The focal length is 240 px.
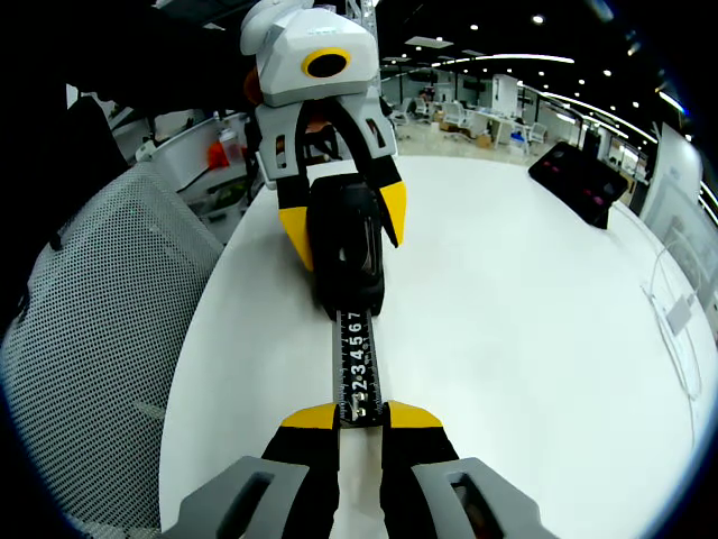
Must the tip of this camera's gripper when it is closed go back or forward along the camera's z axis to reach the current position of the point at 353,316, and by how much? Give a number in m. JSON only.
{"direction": "forward", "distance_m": 0.039}

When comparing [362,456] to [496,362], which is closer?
[362,456]

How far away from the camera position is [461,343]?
5.99 inches

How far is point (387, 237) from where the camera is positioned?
23.5 cm

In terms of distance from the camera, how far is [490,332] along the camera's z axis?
0.155m

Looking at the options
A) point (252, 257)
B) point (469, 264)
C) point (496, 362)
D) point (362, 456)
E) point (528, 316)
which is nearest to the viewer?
point (362, 456)

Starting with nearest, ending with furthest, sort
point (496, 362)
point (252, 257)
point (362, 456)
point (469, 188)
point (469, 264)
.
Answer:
point (362, 456), point (496, 362), point (469, 264), point (252, 257), point (469, 188)

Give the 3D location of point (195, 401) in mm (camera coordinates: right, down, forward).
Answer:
(-119, 83, 127)

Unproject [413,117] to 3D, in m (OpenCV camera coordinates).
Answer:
(0.957, -3.080, 3.470)

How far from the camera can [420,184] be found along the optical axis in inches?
12.70

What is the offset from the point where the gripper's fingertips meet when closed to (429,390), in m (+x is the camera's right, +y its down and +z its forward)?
(0.038, 0.002, 0.007)

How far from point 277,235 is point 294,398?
18.4cm

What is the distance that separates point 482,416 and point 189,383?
0.207 m

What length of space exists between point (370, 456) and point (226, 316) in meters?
0.156

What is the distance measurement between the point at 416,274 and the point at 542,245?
17.4 cm

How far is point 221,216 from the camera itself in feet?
4.154

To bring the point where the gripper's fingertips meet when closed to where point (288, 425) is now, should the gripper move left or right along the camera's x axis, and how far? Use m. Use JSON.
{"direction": "left", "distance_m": 0.032}

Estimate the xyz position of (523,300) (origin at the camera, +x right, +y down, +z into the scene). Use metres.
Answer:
(0.141, 0.012, 0.172)

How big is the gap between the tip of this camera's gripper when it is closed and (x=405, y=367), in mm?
32

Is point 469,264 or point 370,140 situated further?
point 469,264

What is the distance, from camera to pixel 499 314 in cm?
16.4

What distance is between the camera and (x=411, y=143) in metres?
2.720

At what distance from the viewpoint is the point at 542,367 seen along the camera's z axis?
12.9 centimetres

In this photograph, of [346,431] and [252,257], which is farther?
[252,257]

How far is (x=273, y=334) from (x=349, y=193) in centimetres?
11.2

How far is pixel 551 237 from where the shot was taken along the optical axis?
0.231 metres

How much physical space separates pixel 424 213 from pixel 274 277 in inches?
7.12
